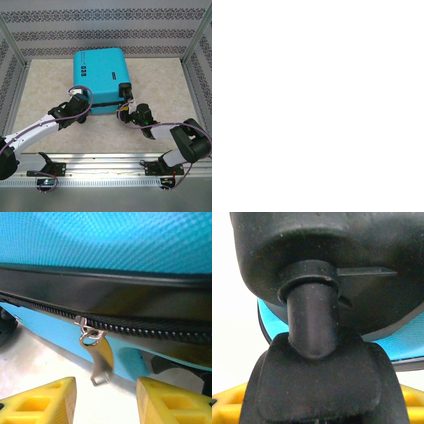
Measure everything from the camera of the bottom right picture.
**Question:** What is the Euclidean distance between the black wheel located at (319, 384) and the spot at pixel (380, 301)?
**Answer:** A string stretched from the black wheel located at (319, 384) to the spot at pixel (380, 301) would measure 1.9 inches.

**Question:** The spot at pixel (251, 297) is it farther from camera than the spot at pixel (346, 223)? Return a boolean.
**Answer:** true

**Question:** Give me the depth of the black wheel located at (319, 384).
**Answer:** The black wheel located at (319, 384) sits 2.1 inches from the camera.

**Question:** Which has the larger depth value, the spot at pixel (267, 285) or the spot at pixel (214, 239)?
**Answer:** Checking the spot at pixel (267, 285) against the spot at pixel (214, 239), the farther from the camera turns out to be the spot at pixel (214, 239).

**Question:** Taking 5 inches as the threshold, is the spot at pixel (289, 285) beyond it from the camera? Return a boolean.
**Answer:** false

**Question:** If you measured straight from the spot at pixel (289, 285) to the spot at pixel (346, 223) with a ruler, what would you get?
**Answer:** The direct distance between the spot at pixel (289, 285) and the spot at pixel (346, 223) works out to 1.1 inches.

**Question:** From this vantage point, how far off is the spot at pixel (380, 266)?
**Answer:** In camera coordinates, the spot at pixel (380, 266) has a depth of 2.6 inches.

